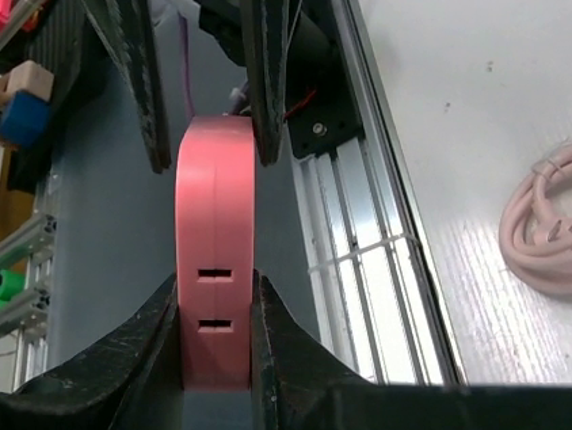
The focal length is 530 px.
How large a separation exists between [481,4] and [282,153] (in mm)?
213

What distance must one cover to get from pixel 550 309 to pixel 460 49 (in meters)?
0.22

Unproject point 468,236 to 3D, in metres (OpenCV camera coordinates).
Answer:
(0.128, 0.015, 0.389)

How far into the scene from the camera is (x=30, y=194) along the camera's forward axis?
914mm

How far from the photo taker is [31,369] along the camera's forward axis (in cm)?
69.0

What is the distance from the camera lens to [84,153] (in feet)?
2.62

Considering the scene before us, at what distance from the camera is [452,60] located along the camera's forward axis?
0.45m

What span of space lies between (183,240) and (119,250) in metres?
0.57

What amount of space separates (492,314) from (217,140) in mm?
296

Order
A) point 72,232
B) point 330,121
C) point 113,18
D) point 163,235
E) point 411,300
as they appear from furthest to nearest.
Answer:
point 72,232, point 163,235, point 330,121, point 411,300, point 113,18

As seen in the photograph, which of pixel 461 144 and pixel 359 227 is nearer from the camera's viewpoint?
pixel 461 144

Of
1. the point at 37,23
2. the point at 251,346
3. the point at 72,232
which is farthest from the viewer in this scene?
the point at 37,23

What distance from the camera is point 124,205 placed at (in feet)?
2.23

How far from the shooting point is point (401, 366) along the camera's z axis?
38.3 centimetres

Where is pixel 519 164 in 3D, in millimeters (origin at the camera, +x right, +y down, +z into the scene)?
(162, -35, 384)

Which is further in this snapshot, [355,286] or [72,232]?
[72,232]

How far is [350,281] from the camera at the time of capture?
43.3 cm

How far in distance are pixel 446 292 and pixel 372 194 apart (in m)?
0.10

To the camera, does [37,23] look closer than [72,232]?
No

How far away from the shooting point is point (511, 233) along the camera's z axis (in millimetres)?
354

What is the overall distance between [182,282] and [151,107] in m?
0.04

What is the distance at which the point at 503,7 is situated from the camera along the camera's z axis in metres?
0.43

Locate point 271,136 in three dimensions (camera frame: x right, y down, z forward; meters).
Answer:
(-0.004, -0.019, 0.132)
